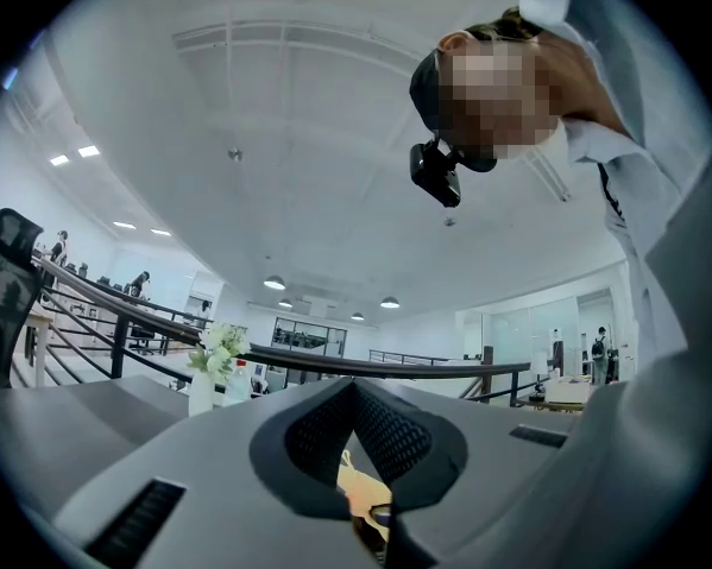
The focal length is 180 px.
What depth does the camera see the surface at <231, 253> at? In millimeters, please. about 3934mm
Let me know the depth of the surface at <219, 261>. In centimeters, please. about 371.9cm
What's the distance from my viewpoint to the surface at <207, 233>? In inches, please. about 115.2in
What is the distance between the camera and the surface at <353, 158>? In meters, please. about 2.318m
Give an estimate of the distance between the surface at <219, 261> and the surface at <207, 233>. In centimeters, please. about 98.7cm
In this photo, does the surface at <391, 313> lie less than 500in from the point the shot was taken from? yes
